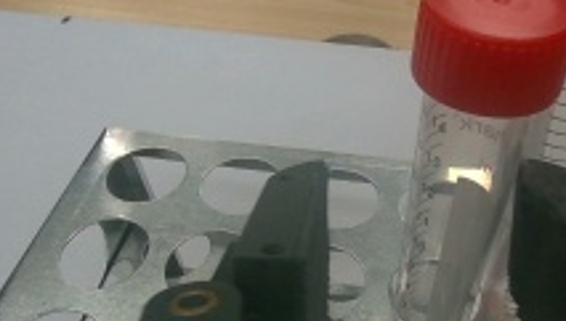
Operator: Where along the depth axis is the red-capped tube located at column 474, row 163, counting from the camera? Measure in millimeters.
Robot: around 82 mm
Operator: Camera-to-metal rack located at column 147, row 242 range? Measure in millimeters.
Robot: around 128 mm
Operator: Depth check: is the spot at pixel column 437, row 171 in front of the spot at pixel column 94, row 91 from the camera's point of view?
Robot: yes
Operator: How far do you reckon the metal rack located at column 147, row 242 is from the red-capped tube located at column 474, row 163? Measure in millimeters.
Robot: around 74 mm
